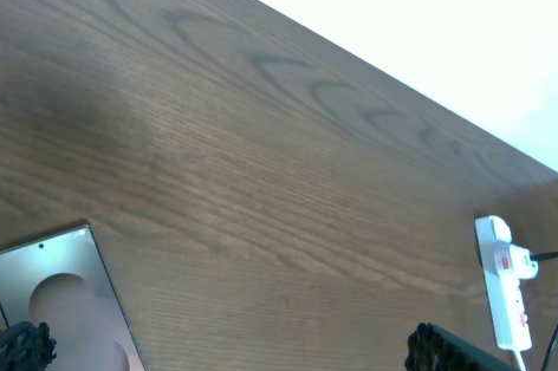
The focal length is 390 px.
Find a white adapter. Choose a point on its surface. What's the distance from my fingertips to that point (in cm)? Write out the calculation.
Where the fingertips would meet: pixel (226, 345), depth ≈ 9.5 cm
White adapter: pixel (508, 266), depth ≈ 56.5 cm
Ahead = object depth - fingertip depth = 56.5 - 9.5 = 47.0 cm
Right of the fingertips ≈ 41.5 cm
Down from the fingertips ≈ 5.1 cm
Distance = sqrt(ahead^2 + right^2 + down^2) = sqrt(47.0^2 + 41.5^2 + 5.1^2) = 62.9 cm
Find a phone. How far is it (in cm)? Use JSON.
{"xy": [50, 274], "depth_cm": 28.2}
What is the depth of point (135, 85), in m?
0.374
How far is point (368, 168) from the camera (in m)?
0.531
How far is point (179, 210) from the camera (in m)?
0.362
